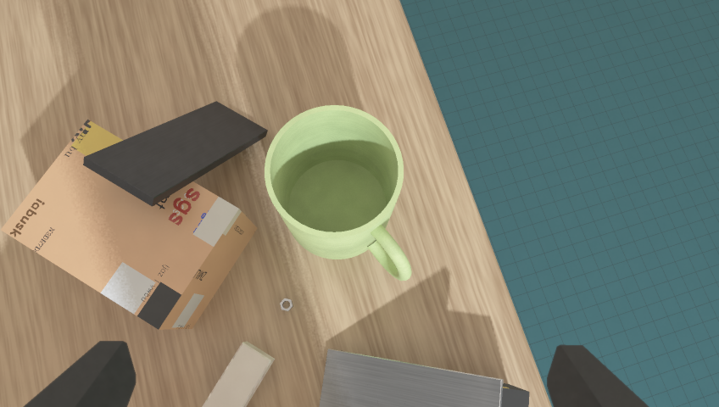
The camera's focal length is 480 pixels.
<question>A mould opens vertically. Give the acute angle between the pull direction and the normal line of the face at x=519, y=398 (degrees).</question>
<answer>0</answer>
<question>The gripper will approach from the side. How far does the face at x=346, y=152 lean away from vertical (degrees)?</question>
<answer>0</answer>
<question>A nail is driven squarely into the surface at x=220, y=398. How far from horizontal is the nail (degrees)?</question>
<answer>90</answer>
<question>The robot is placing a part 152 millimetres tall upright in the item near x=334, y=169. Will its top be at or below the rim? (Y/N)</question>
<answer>N.</answer>
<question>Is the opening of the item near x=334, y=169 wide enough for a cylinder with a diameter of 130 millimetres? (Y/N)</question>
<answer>N.</answer>
